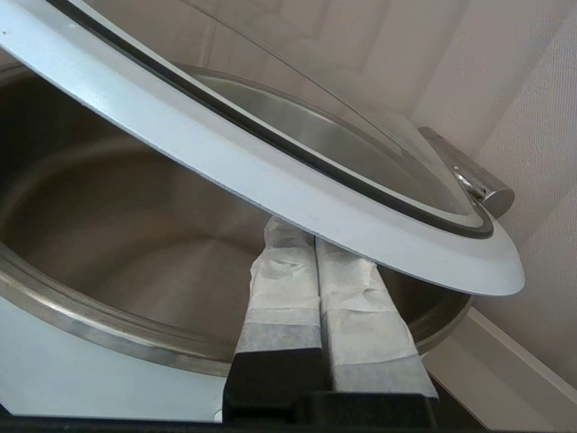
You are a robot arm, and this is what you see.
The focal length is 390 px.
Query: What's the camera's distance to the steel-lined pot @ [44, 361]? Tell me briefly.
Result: The camera is separated from the steel-lined pot @ [44, 361] by 5.4 in.
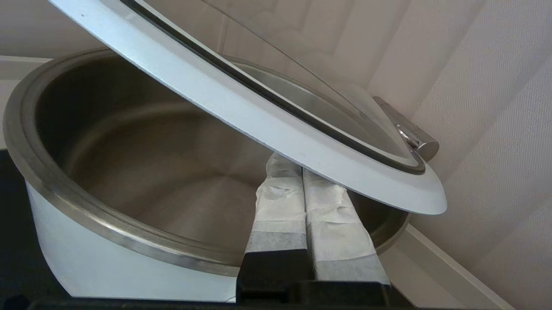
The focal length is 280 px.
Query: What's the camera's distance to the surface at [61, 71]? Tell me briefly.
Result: The camera is separated from the surface at [61, 71] by 8.2 in.
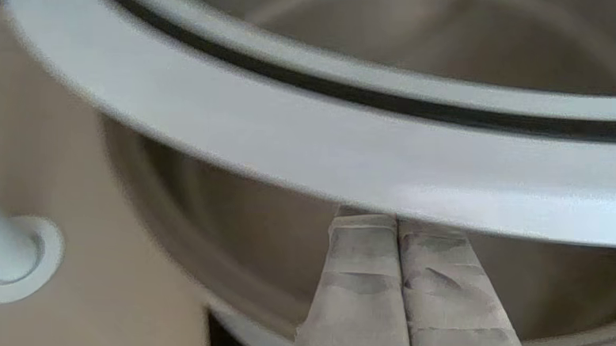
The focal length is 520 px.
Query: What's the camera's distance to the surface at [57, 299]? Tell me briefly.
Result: The camera is separated from the surface at [57, 299] by 12.4 in.
